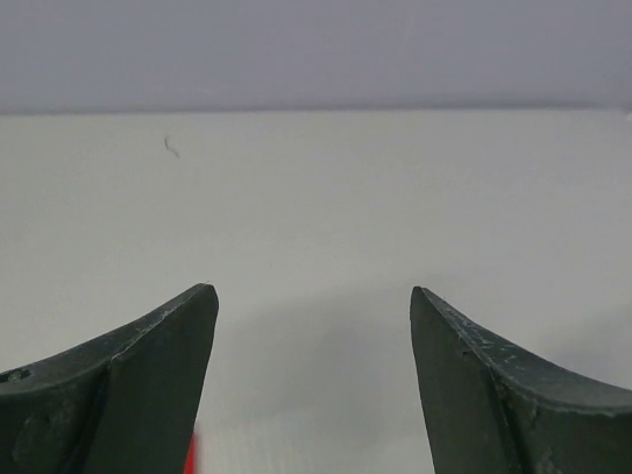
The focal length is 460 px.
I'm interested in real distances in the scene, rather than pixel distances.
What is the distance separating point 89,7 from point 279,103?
19.6 cm

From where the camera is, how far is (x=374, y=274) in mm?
377

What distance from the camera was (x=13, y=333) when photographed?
30.2cm

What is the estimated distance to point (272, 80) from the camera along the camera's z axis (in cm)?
48.1

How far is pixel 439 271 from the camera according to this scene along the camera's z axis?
0.39 metres

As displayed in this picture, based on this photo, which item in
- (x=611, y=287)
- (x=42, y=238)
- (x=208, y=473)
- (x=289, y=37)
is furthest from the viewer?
(x=289, y=37)

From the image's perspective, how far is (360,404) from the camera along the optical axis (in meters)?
0.30

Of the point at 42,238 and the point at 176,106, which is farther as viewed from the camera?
the point at 176,106

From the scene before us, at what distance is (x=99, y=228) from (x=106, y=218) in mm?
12

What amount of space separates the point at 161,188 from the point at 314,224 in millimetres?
141

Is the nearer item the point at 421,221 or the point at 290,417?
the point at 290,417

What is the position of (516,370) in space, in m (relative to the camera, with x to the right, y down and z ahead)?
(0.036, 0.024, 0.079)

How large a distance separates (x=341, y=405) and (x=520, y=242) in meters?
0.24

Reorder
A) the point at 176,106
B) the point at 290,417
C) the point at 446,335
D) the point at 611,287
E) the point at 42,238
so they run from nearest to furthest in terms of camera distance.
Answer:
1. the point at 446,335
2. the point at 290,417
3. the point at 42,238
4. the point at 611,287
5. the point at 176,106

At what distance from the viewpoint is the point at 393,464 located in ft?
0.91

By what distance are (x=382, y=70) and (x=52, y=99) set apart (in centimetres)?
33.5

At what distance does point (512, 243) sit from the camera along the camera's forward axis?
0.43m

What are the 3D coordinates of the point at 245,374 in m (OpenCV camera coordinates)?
(-0.047, 0.092, 0.305)

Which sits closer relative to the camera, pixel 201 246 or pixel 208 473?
pixel 208 473

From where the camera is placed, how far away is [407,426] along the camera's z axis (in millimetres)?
294

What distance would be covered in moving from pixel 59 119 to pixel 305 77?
0.817ft

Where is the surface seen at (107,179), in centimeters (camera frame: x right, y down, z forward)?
(-18.4, -5.0, 40.9)

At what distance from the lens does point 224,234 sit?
0.39m
